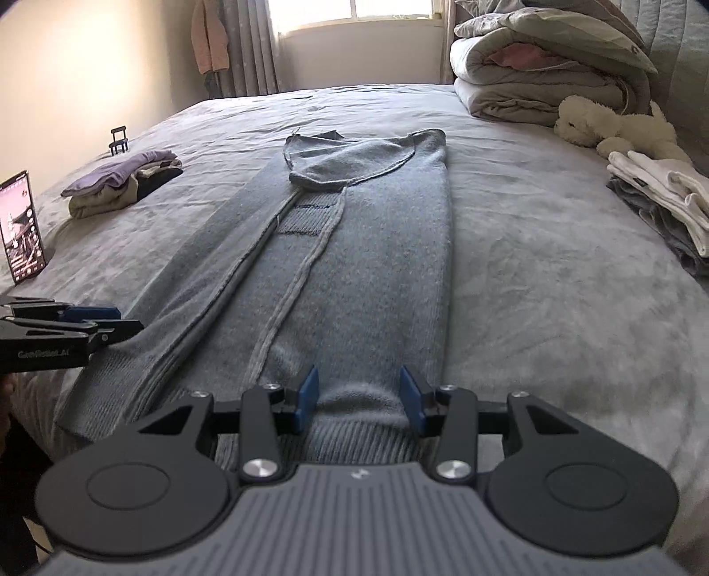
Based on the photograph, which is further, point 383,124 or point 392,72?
point 392,72

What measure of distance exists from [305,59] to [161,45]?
1.212 meters

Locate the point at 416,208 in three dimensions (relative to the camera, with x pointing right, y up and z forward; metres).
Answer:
(0.056, 0.079, 0.295)

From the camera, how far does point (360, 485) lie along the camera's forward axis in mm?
53

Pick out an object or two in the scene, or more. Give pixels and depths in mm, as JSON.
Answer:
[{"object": "long grey knit cardigan", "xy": [355, 248], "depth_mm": 251}, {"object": "bed", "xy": [532, 266], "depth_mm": 233}]

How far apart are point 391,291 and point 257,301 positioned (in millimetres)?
89

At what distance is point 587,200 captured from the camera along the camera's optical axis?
32.6cm

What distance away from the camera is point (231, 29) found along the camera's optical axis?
1.901m

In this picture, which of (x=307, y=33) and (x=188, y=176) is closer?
(x=188, y=176)

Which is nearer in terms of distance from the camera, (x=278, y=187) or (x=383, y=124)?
(x=278, y=187)

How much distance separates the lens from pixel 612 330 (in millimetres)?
172

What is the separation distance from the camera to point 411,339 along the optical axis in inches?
7.01

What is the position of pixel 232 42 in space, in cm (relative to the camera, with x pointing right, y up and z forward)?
(-102.8, 208.4, 198.1)

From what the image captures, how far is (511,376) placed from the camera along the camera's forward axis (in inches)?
6.26

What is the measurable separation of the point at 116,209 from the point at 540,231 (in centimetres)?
61.2

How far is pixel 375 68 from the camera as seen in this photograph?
212.2cm

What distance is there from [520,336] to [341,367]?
0.107 meters

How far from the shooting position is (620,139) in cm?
42.9
